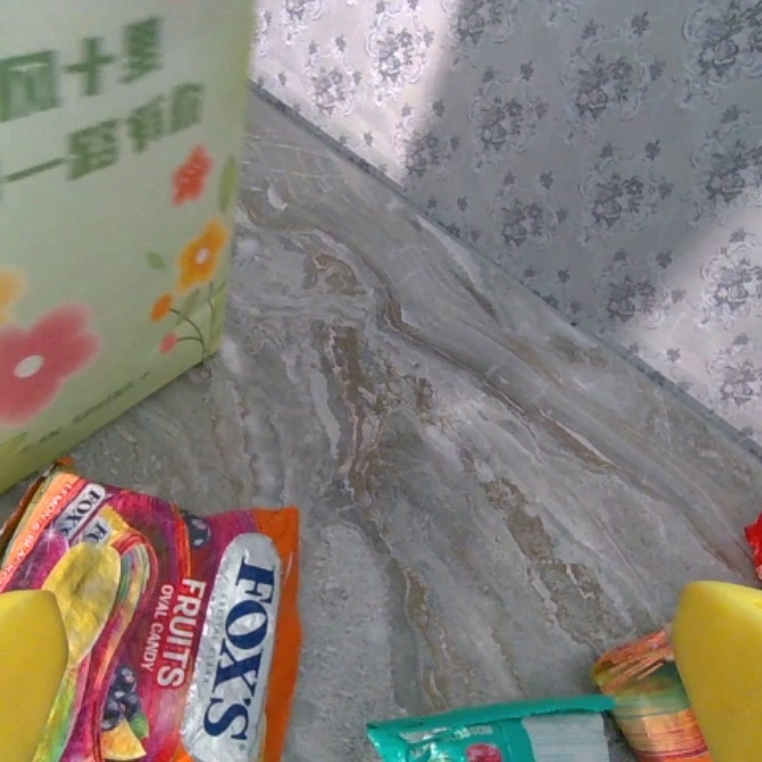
**If I tell the robot to shift its gripper leftward in the camera frame, will that help it reach the teal snack packet at 561,729?**
no

**Nudging the teal snack packet at 561,729 sideways with fingers on its right side in the camera's view: toward the gripper or away from the gripper?**
toward the gripper

